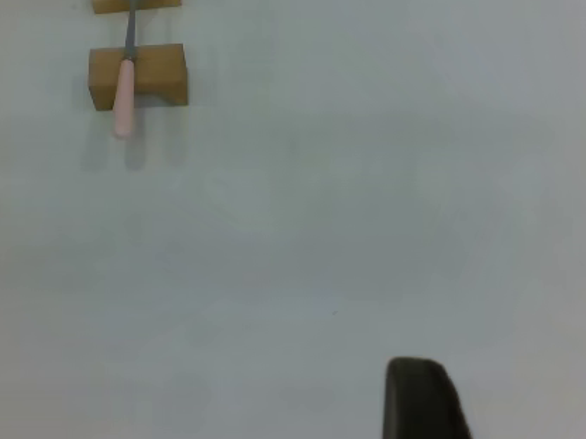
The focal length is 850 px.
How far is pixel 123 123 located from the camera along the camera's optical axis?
510mm

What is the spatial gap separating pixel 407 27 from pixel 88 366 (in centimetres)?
31.5

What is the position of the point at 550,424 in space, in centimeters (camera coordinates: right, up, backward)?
(13.7, -11.0, -47.9)

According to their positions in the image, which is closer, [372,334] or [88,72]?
[372,334]

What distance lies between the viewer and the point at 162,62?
0.536 meters

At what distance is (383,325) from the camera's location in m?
0.500

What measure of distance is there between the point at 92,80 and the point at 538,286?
298mm

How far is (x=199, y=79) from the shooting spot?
575mm

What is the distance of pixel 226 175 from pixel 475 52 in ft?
0.636

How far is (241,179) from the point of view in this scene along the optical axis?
54.0 cm

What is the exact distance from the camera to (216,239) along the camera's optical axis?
0.521 m

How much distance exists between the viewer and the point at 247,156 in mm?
548

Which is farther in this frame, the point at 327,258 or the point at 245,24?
the point at 245,24

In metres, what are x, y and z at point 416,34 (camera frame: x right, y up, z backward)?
(0.085, 0.129, -0.597)

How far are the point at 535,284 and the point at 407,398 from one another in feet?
1.390

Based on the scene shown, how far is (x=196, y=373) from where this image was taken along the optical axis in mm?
483

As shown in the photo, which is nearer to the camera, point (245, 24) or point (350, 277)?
point (350, 277)

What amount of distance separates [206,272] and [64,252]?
88mm

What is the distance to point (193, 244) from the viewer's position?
1.703 feet

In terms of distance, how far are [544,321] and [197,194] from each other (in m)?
0.217

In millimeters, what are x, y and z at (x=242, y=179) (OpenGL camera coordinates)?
(-32, 25, -540)
